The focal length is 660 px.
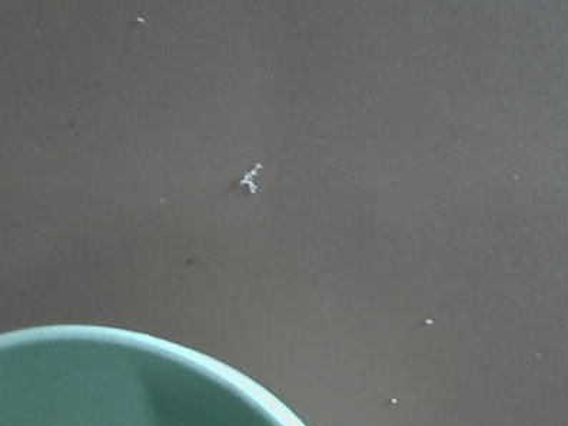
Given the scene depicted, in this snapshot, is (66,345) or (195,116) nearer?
(66,345)

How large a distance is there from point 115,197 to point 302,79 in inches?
2.61

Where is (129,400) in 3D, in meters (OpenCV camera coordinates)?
(-0.042, 0.052, 0.181)

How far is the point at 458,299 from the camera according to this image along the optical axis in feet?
0.596

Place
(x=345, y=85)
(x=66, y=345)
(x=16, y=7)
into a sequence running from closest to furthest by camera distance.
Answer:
(x=66, y=345) → (x=345, y=85) → (x=16, y=7)

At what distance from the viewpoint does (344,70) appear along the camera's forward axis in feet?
0.639

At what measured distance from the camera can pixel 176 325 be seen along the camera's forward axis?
195 millimetres

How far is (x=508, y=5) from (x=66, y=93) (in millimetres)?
134

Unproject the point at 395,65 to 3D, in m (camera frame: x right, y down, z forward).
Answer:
(0.032, -0.042, 0.192)

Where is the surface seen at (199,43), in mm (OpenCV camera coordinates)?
(-25, -50, 204)

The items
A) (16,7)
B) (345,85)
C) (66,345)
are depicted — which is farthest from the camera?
(16,7)

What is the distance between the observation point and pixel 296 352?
0.188 meters

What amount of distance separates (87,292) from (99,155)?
42 millimetres

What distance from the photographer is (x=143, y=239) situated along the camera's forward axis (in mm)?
200

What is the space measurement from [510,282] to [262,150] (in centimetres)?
8.0

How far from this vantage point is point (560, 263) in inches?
7.00

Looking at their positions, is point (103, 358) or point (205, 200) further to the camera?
point (205, 200)

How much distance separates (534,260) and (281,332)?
0.243 ft

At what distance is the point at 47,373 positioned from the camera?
0.175 metres

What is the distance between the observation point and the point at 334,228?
190mm

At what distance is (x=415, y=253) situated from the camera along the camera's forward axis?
0.608ft

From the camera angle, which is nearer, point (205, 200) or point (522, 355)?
point (522, 355)

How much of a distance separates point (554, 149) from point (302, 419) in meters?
0.104
